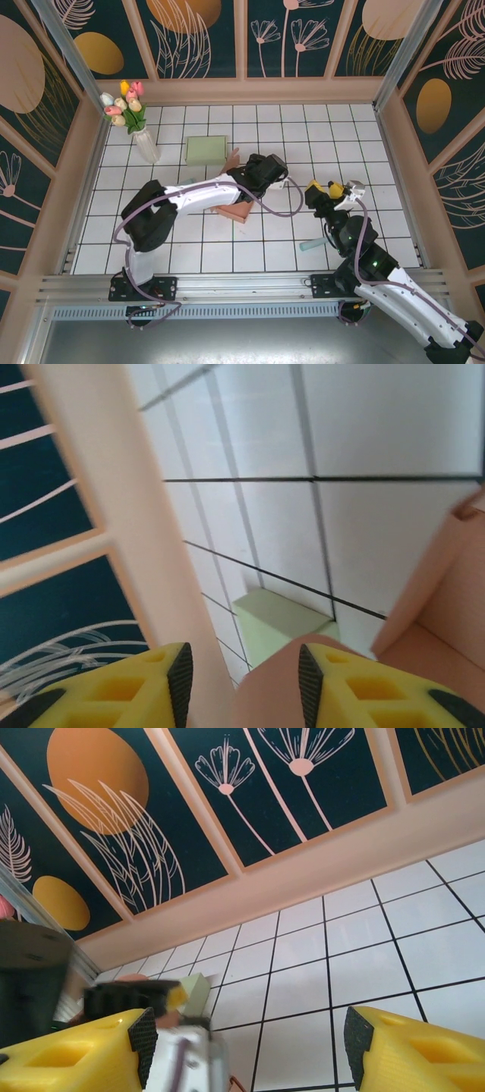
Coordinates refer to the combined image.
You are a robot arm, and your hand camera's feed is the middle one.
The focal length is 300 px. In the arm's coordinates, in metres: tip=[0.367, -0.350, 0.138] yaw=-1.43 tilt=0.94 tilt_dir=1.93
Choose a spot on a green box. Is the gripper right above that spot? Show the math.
Green box: pixel (284, 619)
Going straight down, the gripper lands at: (441, 525)
Error right in the image ≈ -0.078 m
Error up in the image ≈ -0.131 m
Image right, in the arm's axes = (cos(yaw), sin(yaw)) = (cos(-1.43), sin(-1.43)) = (0.140, -0.990)
Image up, in the arm's axes = (-sin(yaw), cos(yaw)) = (0.990, 0.140)
Move = error right × image right + error up × image up = -0.078 × (0.140, -0.990) + (-0.131) × (0.990, 0.140) = (-0.141, 0.059) m
New position = tip + move = (0.367, -0.350) + (-0.141, 0.059) = (0.226, -0.291) m
Length of the move = √((-0.141)² + 0.059²) = 0.153 m
Lined up (within 0.02 m)? 0.153 ≥ 0.02, so no
